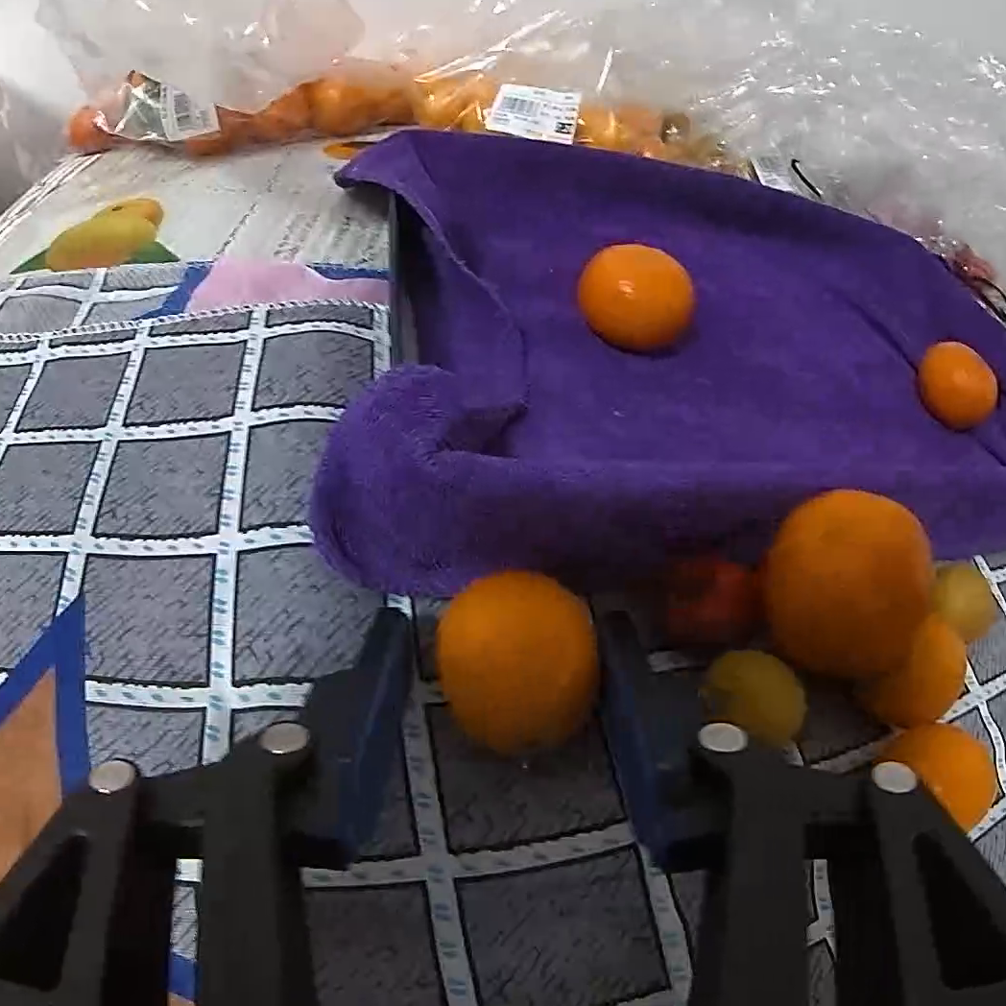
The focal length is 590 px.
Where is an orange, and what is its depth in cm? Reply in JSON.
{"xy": [516, 658], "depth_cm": 9.9}
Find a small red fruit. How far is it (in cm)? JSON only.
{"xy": [709, 600], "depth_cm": 12.5}
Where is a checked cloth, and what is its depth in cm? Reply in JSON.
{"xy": [32, 484], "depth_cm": 12.9}
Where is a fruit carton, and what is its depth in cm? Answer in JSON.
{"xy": [129, 242], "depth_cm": 20.9}
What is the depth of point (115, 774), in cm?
6.3
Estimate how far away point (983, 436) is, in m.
0.216
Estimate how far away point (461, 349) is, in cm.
17.8
